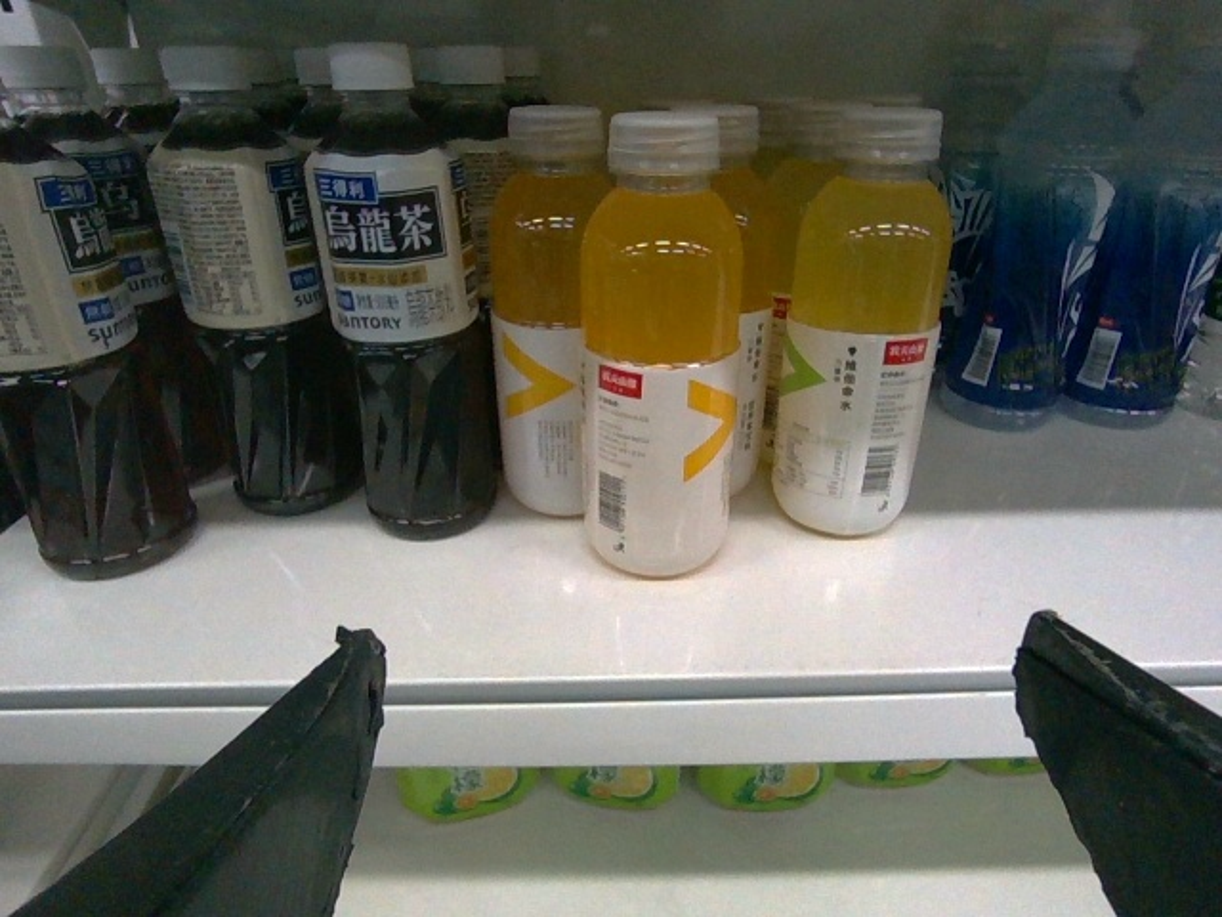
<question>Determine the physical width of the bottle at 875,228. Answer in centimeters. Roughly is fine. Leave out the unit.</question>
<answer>6</answer>
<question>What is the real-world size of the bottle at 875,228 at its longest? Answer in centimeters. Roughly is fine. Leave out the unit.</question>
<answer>18</answer>
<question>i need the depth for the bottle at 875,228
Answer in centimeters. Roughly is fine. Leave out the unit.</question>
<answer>30</answer>
